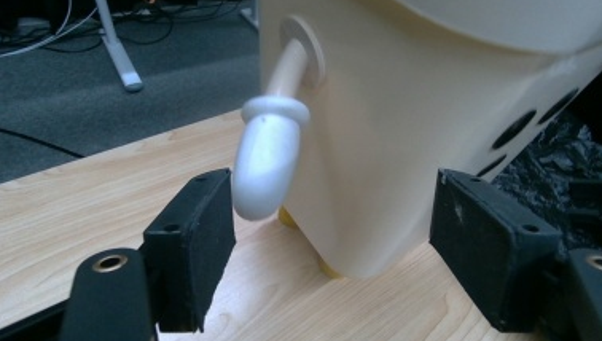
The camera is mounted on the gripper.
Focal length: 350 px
Which has the larger depth value, point (x=13, y=286) or the bin at (x=269, y=163)?
A) point (x=13, y=286) B) the bin at (x=269, y=163)
Answer: A
Which has the larger depth value, point (x=83, y=67) or point (x=23, y=300)?
A) point (x=83, y=67) B) point (x=23, y=300)
Answer: A
Which has the larger depth value, point (x=336, y=321) or point (x=475, y=16)?
A) point (x=475, y=16) B) point (x=336, y=321)
Answer: B
Which has the larger depth value, point (x=62, y=250) or point (x=556, y=239)?
A) point (x=62, y=250) B) point (x=556, y=239)
Answer: A
I'm wondering how far point (x=62, y=250) is from point (x=556, y=239).
A) 37 cm B) 58 cm
Answer: A
How long would a straight line from point (x=83, y=67) to the bin at (x=269, y=163) be?
A) 168 cm B) 92 cm
Answer: A
